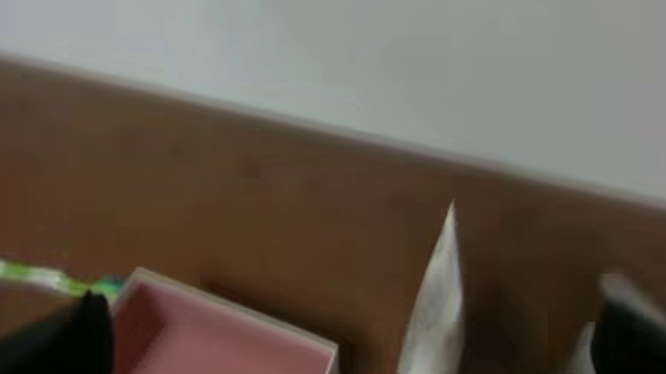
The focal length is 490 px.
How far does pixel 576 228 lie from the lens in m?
0.54

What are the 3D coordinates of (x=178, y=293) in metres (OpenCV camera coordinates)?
(-0.129, 0.090, 0.421)

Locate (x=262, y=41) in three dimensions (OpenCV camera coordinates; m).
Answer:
(-0.090, -0.188, 0.618)

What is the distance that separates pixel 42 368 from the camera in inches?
3.06

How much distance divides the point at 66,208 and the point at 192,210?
15.3 cm

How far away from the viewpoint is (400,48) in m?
0.55

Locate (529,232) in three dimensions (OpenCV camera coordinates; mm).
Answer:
(221, 51, 540)

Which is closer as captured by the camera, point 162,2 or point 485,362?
point 485,362

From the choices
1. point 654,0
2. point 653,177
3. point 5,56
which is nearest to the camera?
point 654,0

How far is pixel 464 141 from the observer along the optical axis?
2.029ft

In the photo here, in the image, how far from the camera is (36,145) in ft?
2.21

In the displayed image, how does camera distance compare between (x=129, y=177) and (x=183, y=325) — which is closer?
(x=183, y=325)

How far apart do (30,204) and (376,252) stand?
0.42 metres

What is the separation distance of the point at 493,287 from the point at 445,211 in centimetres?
10.6

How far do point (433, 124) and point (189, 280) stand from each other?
0.34 m

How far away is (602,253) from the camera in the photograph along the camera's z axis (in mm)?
518

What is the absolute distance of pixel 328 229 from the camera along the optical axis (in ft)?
1.83

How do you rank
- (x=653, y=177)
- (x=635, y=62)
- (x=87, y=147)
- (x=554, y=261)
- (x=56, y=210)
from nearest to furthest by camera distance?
(x=635, y=62)
(x=554, y=261)
(x=653, y=177)
(x=56, y=210)
(x=87, y=147)

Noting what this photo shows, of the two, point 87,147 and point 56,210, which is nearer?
point 56,210

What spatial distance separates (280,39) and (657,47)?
1.356ft

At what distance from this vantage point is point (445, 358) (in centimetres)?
36.0

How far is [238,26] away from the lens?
2.012ft

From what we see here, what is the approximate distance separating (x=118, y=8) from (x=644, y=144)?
0.69 m
